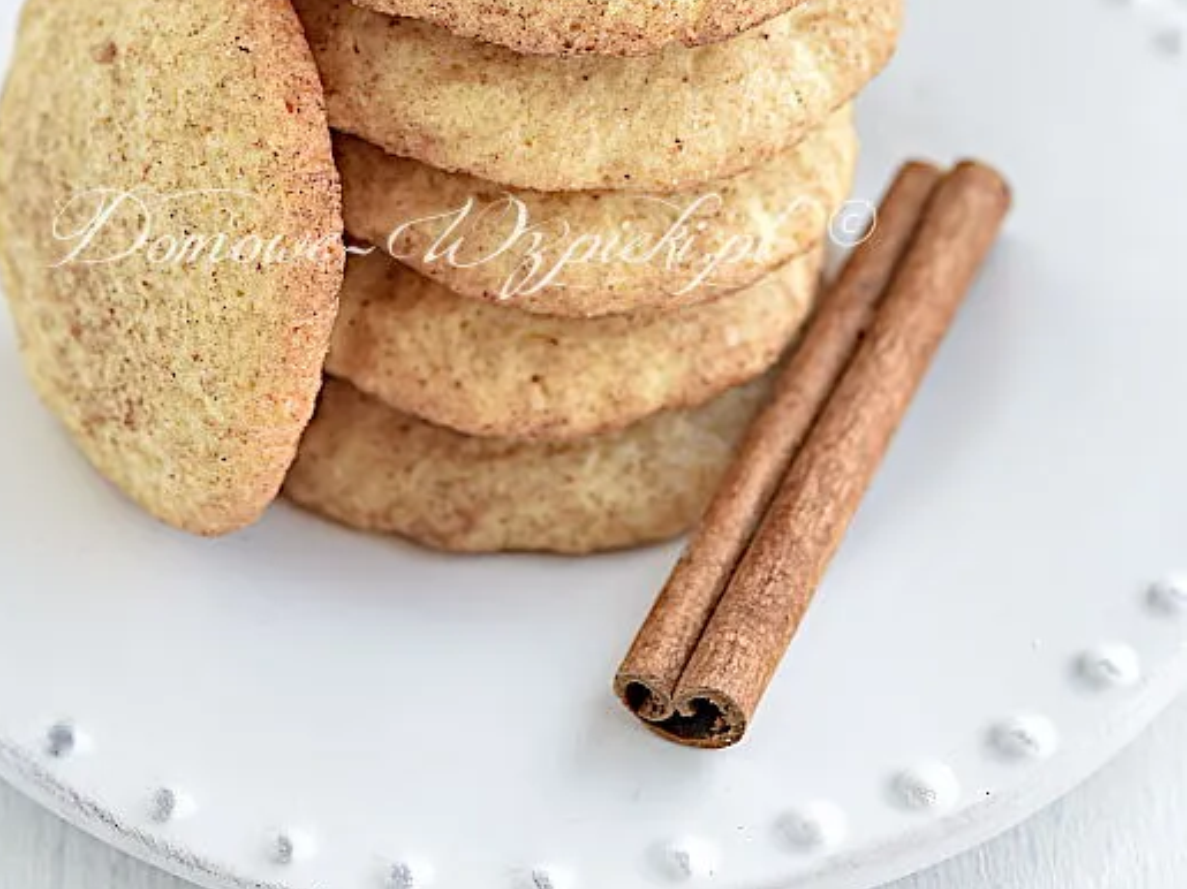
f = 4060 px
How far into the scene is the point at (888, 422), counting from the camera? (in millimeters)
449
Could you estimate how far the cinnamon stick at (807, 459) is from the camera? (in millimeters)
444
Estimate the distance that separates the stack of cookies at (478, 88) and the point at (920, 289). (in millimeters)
67
